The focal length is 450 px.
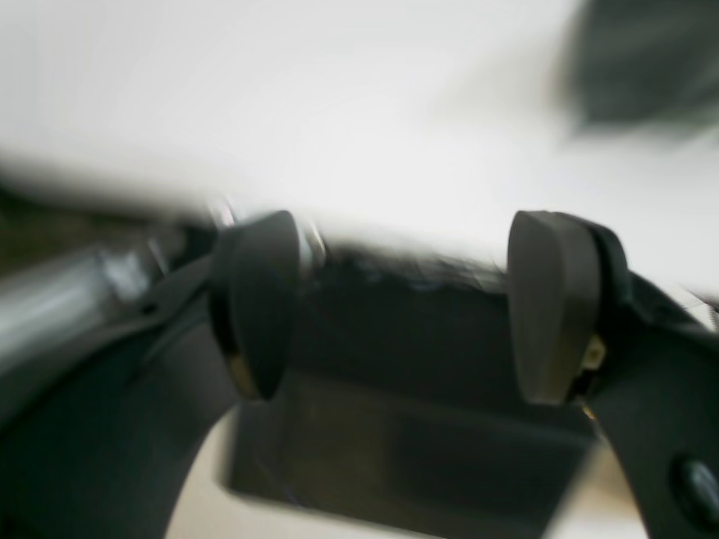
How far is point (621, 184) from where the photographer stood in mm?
167

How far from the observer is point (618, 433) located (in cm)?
7.6

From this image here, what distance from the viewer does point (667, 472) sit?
0.212 ft

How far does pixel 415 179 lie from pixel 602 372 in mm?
120

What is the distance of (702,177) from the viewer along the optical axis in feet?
0.524

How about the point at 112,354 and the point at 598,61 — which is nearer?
the point at 112,354

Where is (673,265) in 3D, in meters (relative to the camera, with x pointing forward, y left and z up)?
(0.172, -0.132, 0.002)

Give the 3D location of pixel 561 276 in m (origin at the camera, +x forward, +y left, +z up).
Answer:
(0.077, -0.037, -0.001)

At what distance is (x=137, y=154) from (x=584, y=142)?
0.615 feet

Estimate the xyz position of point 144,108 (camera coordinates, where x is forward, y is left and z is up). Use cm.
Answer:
(19.8, 8.9, 6.7)

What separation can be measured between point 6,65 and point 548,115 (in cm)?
22.6

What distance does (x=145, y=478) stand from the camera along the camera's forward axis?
2.86 inches

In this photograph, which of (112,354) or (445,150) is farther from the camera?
(445,150)

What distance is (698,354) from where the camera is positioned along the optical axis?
0.195ft

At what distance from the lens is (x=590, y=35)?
15.4 centimetres

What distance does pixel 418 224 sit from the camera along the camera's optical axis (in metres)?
0.188

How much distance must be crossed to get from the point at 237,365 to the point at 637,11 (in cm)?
17.6

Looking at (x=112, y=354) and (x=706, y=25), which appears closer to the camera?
(x=112, y=354)

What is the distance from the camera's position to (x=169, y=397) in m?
0.077

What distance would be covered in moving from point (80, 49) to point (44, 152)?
0.159 feet

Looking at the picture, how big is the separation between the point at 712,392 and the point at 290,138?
6.64 inches
